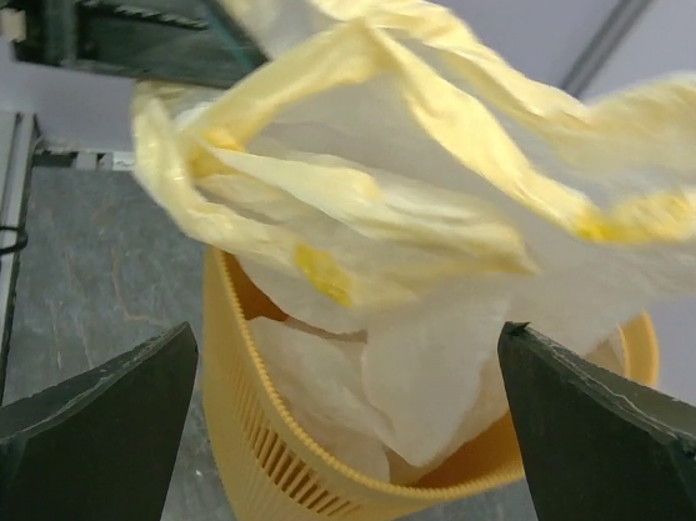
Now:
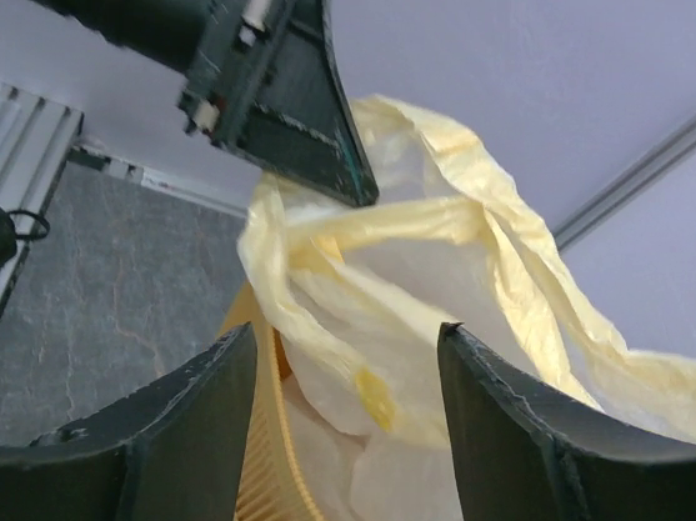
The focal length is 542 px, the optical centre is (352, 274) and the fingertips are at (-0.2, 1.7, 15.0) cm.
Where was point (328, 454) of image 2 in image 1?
[333, 359]
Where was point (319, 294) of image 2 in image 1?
[233, 194]
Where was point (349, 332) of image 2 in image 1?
[277, 222]
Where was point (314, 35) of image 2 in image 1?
out of view
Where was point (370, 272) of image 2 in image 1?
[295, 154]
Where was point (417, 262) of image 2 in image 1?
[349, 126]
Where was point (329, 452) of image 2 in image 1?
[334, 358]
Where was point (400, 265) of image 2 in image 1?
[336, 137]
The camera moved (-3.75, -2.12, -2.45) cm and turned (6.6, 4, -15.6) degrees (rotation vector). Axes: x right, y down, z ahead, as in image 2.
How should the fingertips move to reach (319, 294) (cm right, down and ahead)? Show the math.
In image 1: (233, 194)
Lens distortion: small
With the camera's turn undone = (233, 194) rotated by (-6.6, -4, 15.6) degrees = (213, 221)
Disparity in x = 213 - 319 = -106 px
Pixels from centre = 213 - 352 = -139 px
Depth = (focal length * move right - pixels from centre * move ahead) / disparity = (542 * (-3.75) - (-139) * (-2.45)) / (-106) = (-2032.5 - 340.55) / (-106) = -2373.05 / (-106) = 22.4 cm
Right of the camera = (x - centre x) * depth / focal length = (319 - 352) * 22.4 / 542 = -1.4 cm
Down from the camera = (y - centre y) * depth / focal length = (294 - 274) * 22.4 / 542 = 0.8 cm
From the fingertips = (right, down, depth) - fingertips = (-1.4, 0.8, 22.4) - (-0.2, 1.7, 15.0) = (-1.2, -0.9, 7.4) cm
Between the fingers? no
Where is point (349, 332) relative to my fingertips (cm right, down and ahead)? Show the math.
In image 1: (277, 222)
Lens distortion: small
With the camera's turn undone = (277, 222) rotated by (-6.6, -4, 15.6) degrees = (248, 260)
Disparity in x = 248 - 349 = -101 px
Pixels from centre = 248 - 352 = -104 px
Depth = (focal length * move right - pixels from centre * move ahead) / disparity = (542 * (-3.75) - (-104) * (-2.45)) / (-101) = (-2032.5 - 254.8) / (-101) = -2287.3 / (-101) = 22.6 cm
Right of the camera = (x - centre x) * depth / focal length = (349 - 352) * 22.6 / 542 = -0.1 cm
Down from the camera = (y - centre y) * depth / focal length = (332 - 274) * 22.6 / 542 = 2.4 cm
From the fingertips = (right, down, depth) - fingertips = (-0.1, 2.4, 22.6) - (-0.2, 1.7, 15.0) = (0.1, 0.7, 7.6) cm
Between the fingers? no
